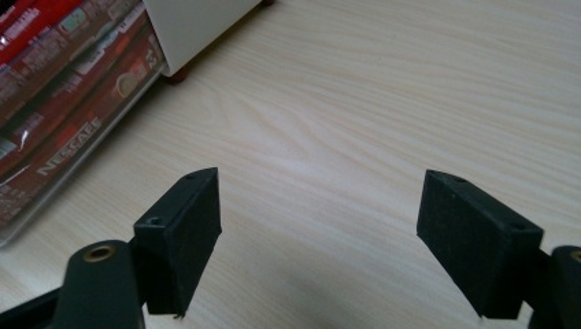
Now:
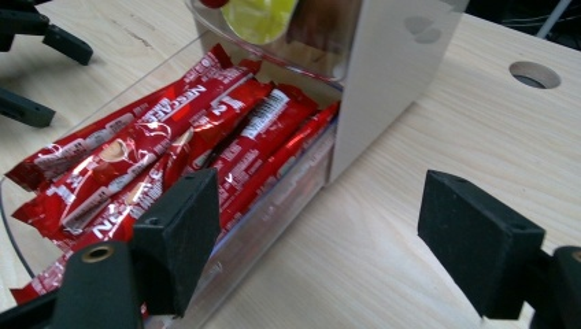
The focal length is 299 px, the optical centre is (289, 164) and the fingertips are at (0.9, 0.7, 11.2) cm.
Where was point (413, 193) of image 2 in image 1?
[273, 77]
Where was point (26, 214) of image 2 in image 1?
out of view
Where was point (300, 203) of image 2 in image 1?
[133, 91]
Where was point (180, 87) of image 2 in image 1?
out of view
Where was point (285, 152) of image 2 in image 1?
[66, 4]
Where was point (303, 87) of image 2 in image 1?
out of view
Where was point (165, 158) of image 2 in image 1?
out of view
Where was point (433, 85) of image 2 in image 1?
out of view
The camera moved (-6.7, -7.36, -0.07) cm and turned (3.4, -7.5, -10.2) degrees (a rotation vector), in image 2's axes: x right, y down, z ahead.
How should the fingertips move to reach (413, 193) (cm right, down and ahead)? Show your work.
Match in image 1: (273, 77)
Lens distortion: small
Corrected for the turn = (273, 77) rotated by (-3.4, 7.5, 10.2) degrees = (326, 98)
Parallax in y = 98 - 193 = -95 px
Pixels from centre = 98 - 164 = -66 px
Depth = (focal length * move down - pixels from centre * move ahead) / parallax = (299 * (-7.36) - (-66) * (-0.07)) / (-95) = (-2200.64 - 4.62) / (-95) = -2205.26 / (-95) = 23.2 cm
Right of the camera = (x - centre x) * depth / focal length = (413 - 289) * 23.2 / 299 = 9.6 cm
Down from the camera = (y - centre y) * depth / focal length = (193 - 164) * 23.2 / 299 = 2.3 cm
Offset = (right, down, depth) - fingertips = (9.6, 2.3, 23.2) - (0.9, 0.7, 11.2) = (8.7, 1.6, 12.0) cm
Between the fingers? no
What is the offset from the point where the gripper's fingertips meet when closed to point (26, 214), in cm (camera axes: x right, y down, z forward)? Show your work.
Match in image 1: out of view, so can't triangulate
Estimated depth: about 15.3 cm
Right of the camera = (x - centre x) * depth / focal length = (26 - 289) * 15.3 / 299 = -13.5 cm
Down from the camera = (y - centre y) * depth / focal length = (214 - 164) * 15.3 / 299 = 2.6 cm
Offset = (right, down, depth) - fingertips = (-13.5, 2.6, 15.3) - (0.9, 0.7, 11.2) = (-14.4, 1.9, 4.1) cm
Between the fingers? no
